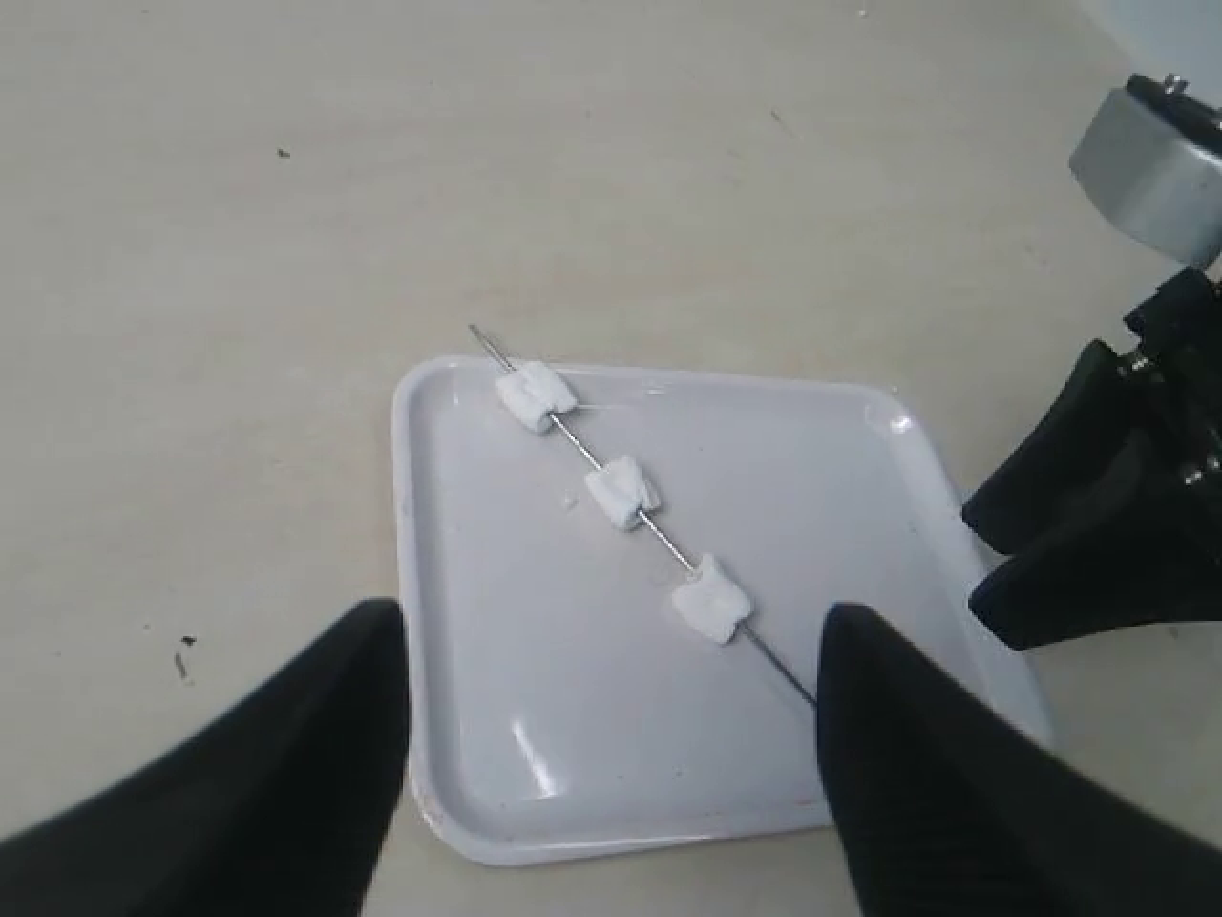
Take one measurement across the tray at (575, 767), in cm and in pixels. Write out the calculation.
Real size ≈ 19.9 cm
Edge pixels: (688, 372), (740, 837)
Size in pixels = √((740 − 688)² + (837 − 372)²) = 468 px
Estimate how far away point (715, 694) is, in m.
0.352
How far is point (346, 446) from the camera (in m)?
0.366
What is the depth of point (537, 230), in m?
0.470
